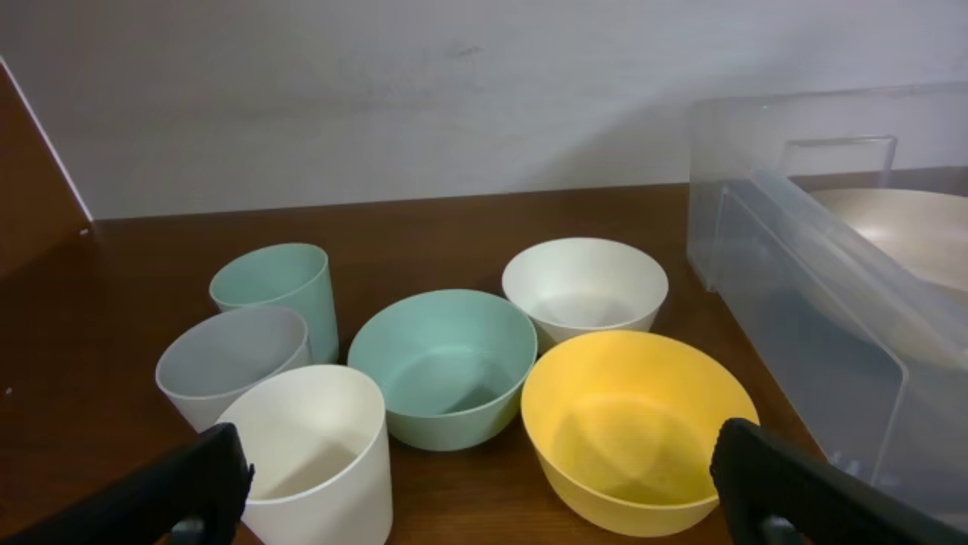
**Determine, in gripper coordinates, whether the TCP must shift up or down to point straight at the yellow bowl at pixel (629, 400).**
down

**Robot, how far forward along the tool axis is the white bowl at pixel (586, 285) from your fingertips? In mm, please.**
300 mm

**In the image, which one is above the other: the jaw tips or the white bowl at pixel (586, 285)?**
the white bowl at pixel (586, 285)

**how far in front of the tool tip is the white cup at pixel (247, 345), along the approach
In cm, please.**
17.8 cm

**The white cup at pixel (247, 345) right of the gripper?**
no

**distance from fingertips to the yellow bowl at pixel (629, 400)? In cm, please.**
24.3 cm

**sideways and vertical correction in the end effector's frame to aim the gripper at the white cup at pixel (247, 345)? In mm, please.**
left by 146 mm; down by 99 mm

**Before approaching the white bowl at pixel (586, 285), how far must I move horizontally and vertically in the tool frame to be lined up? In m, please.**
right by 0.085 m; down by 0.120 m

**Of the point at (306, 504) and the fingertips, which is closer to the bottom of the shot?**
the point at (306, 504)

